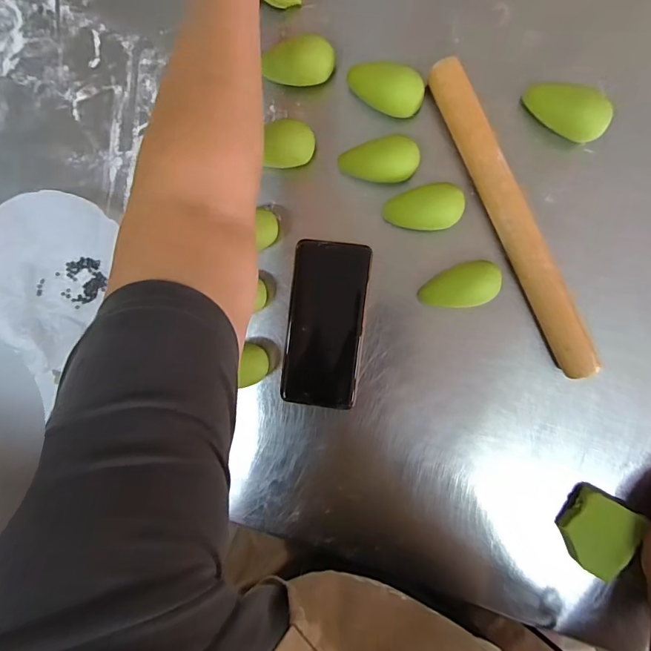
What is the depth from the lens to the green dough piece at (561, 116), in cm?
37.5
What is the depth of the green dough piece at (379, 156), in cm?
39.8
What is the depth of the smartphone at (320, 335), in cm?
42.5
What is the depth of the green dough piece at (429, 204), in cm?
40.2
